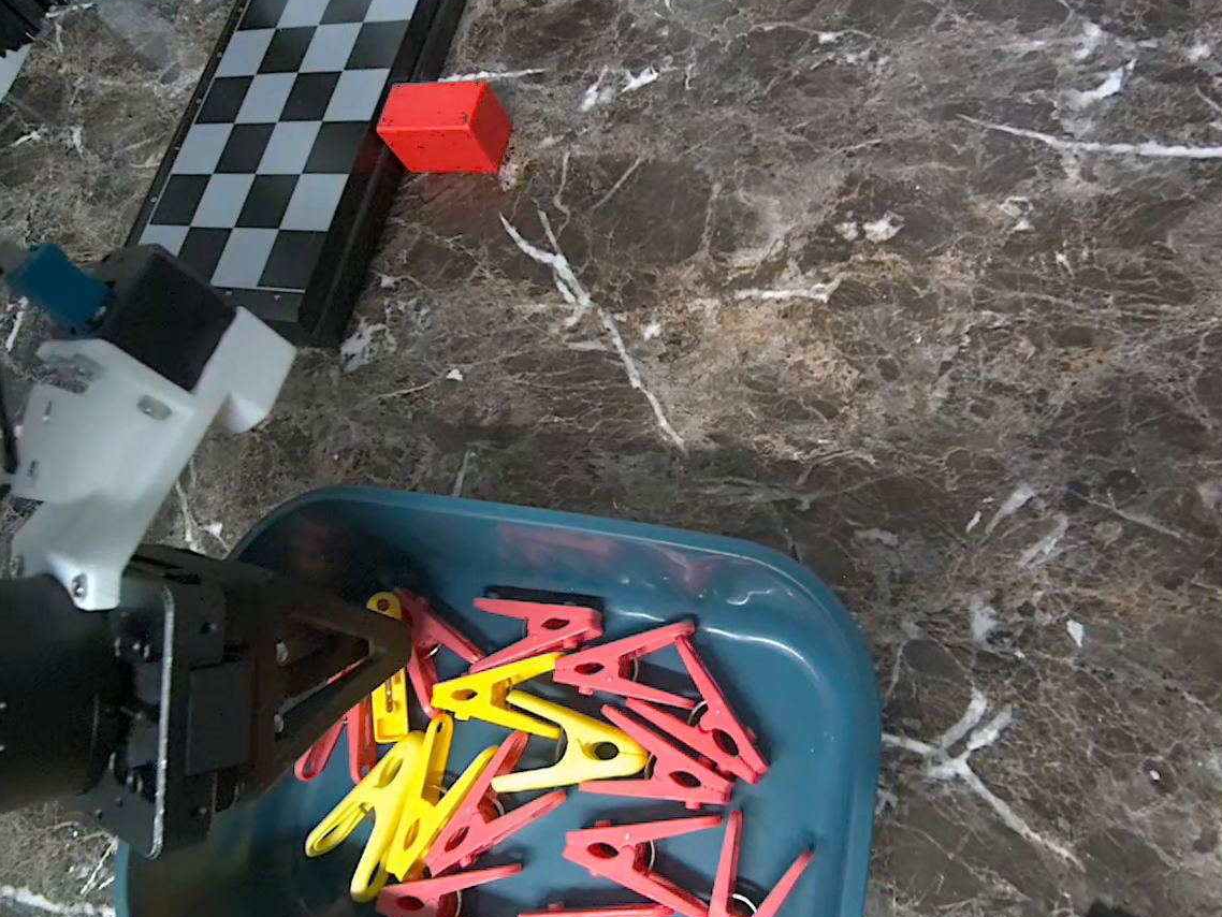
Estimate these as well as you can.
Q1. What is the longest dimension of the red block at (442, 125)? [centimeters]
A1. about 6.8 centimeters

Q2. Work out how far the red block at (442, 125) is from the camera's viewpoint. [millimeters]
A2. about 363 millimeters

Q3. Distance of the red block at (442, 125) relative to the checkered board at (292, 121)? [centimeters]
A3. about 9.8 centimeters

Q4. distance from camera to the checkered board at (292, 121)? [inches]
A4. about 15.5 inches

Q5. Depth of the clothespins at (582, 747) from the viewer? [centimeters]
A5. about 26.9 centimeters

